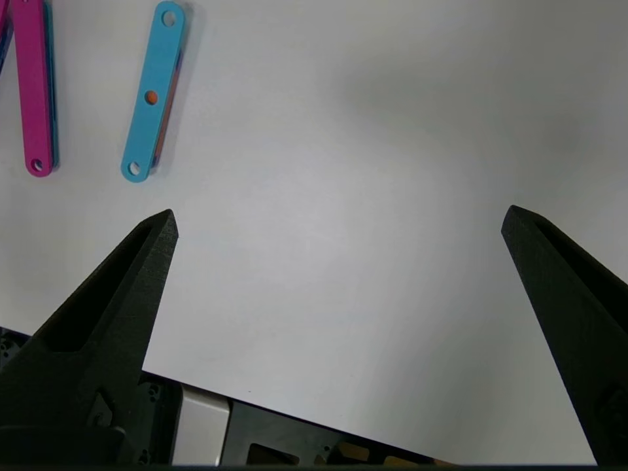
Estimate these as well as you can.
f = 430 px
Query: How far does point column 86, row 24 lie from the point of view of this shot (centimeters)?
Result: 28.7 cm.
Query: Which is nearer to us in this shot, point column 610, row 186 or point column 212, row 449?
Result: Point column 610, row 186.
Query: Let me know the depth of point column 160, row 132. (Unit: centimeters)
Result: 29.2 cm.
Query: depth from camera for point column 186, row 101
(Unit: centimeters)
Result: 29.1 cm.
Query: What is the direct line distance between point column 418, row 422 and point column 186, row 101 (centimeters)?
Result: 29.5 cm.
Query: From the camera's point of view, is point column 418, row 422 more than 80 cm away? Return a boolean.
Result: False
